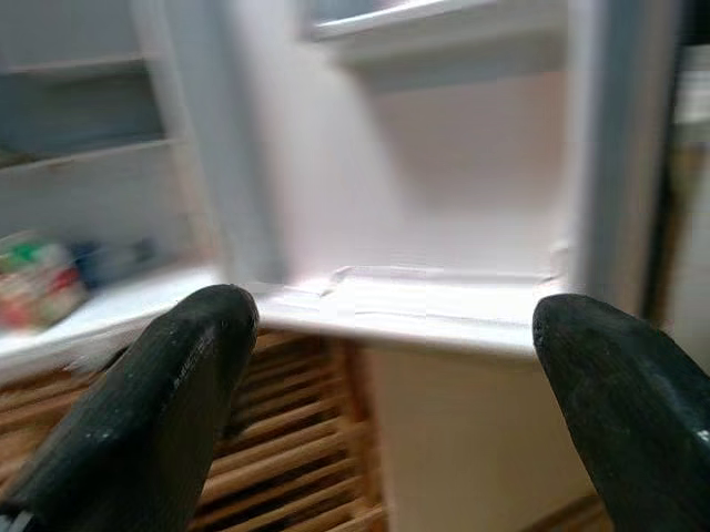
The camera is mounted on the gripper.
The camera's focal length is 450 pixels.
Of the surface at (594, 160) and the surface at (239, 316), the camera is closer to the surface at (239, 316).
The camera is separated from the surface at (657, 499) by sixty-three millimetres.
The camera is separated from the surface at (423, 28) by two hundred ninety-two millimetres.
